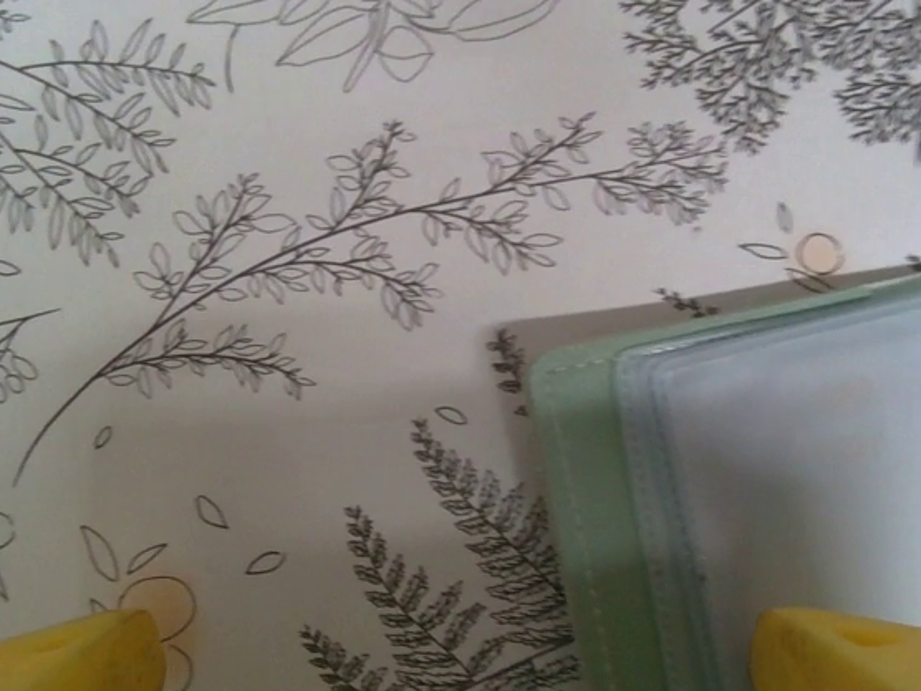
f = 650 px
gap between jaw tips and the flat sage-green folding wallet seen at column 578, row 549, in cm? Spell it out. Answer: two centimetres
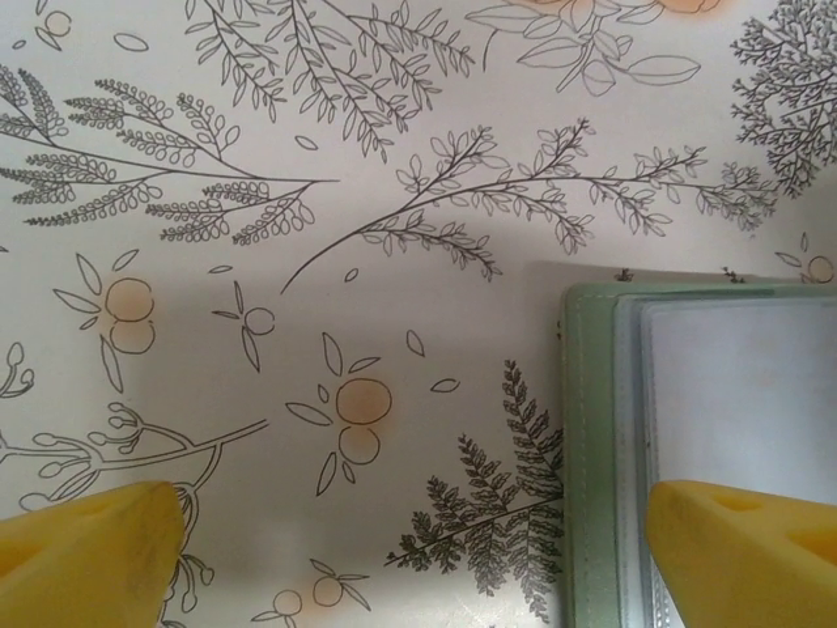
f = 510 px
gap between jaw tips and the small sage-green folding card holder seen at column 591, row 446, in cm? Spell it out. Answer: four centimetres
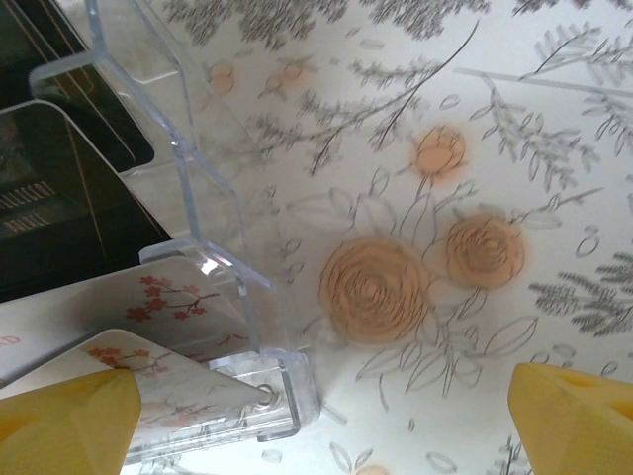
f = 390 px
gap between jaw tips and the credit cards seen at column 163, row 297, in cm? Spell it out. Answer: four centimetres
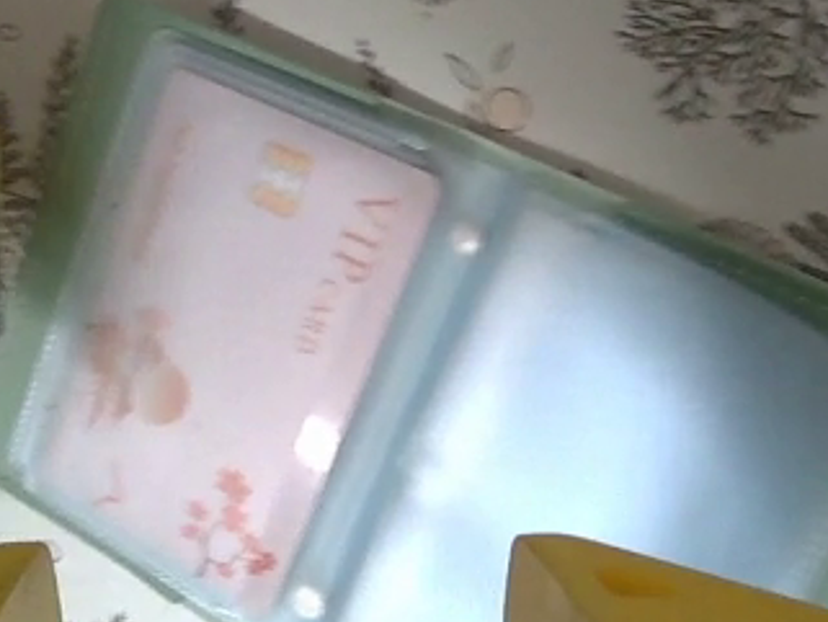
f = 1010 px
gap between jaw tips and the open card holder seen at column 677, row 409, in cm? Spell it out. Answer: nine centimetres
